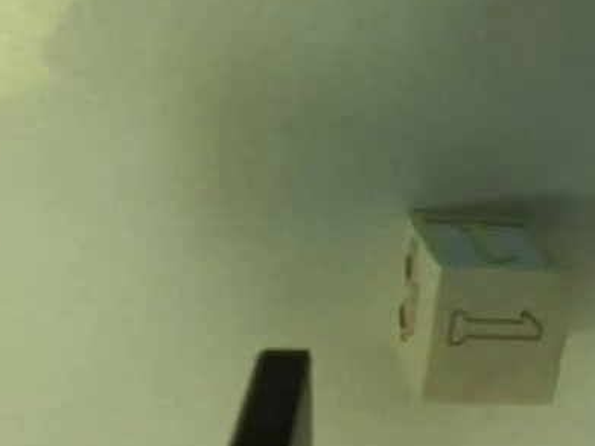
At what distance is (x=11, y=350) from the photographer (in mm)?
239

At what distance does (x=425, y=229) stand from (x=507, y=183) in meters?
0.022

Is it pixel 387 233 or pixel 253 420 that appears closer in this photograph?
pixel 253 420

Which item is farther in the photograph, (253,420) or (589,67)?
(589,67)

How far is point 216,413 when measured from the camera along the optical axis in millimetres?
250

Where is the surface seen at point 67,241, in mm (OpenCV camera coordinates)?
(-46, 4, 232)

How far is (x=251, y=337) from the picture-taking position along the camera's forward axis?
0.244 meters

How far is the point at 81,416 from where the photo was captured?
24.7 cm

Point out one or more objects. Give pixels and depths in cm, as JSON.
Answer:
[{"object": "small pale tan cube", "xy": [499, 334], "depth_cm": 21.5}]

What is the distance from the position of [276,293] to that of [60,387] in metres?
0.051

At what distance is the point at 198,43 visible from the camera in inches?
8.62

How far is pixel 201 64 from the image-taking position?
0.221 metres

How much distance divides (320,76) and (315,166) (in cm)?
1.9

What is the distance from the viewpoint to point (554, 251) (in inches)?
9.58

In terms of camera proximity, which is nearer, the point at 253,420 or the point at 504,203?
the point at 253,420

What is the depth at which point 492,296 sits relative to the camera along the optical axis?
8.35 inches

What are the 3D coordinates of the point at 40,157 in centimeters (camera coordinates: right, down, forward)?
(-5.0, -1.3, 22.5)

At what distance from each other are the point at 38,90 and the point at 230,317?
61mm
